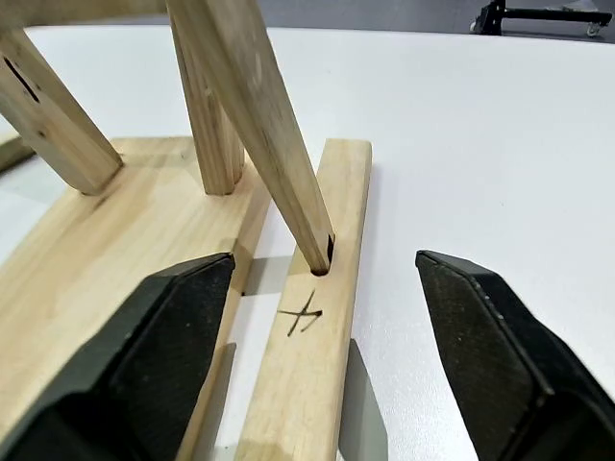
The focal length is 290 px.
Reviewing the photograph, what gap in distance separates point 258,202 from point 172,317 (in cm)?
14.3

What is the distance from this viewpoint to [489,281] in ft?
0.222

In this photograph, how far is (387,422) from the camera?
0.406 feet

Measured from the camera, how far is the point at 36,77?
0.168 metres

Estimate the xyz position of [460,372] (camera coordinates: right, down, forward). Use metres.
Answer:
(0.036, 0.033, 0.075)

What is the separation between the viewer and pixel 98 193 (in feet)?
0.673

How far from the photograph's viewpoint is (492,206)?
0.646 ft

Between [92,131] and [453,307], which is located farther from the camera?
[92,131]

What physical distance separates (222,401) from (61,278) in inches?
4.68

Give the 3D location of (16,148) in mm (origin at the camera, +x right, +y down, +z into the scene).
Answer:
(-288, -91, 274)

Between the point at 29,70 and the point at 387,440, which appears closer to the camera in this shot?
the point at 387,440

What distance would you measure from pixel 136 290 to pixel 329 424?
8.0cm

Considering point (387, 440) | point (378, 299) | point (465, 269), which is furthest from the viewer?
point (378, 299)

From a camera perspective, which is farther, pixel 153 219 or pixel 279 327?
pixel 153 219

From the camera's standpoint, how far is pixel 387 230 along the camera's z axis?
0.191 m

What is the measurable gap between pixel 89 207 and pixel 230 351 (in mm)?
144

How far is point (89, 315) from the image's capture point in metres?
0.146

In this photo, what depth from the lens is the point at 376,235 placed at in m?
0.189

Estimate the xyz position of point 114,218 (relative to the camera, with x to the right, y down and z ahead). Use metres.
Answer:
(-0.133, -0.017, 0.190)

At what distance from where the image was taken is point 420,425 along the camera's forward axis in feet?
0.401

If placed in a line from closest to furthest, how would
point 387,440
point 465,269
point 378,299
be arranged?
1. point 465,269
2. point 387,440
3. point 378,299

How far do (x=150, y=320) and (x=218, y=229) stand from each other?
0.120 meters

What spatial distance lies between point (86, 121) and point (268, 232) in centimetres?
14.2
